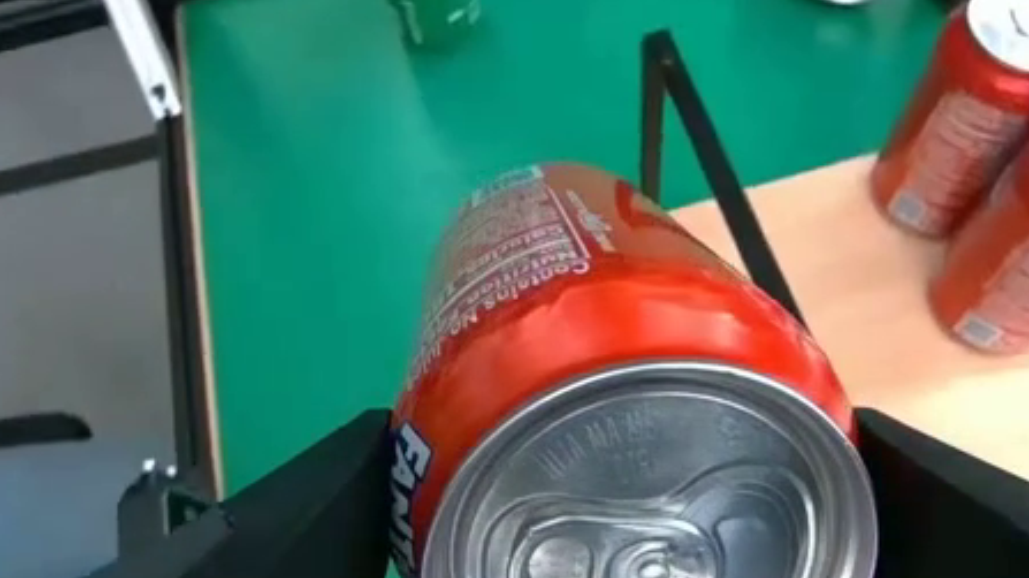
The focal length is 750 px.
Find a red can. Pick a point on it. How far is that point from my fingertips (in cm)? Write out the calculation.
Where the fingertips would meet: at (635, 452), depth ≈ 10.9 cm
Red can: at (624, 466), depth ≈ 8.6 cm
Ahead = object depth - fingertip depth = 8.6 - 10.9 = -2.3 cm
Right of the fingertips ≈ -0.3 cm
Down from the fingertips ≈ -0.2 cm
Distance = √(ahead² + right² + down²) = √((-2.3)² + (-0.3)² + (-0.2)²) = 2.3 cm
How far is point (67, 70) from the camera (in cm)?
174.7
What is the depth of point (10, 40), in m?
0.584
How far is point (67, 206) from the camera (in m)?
1.588
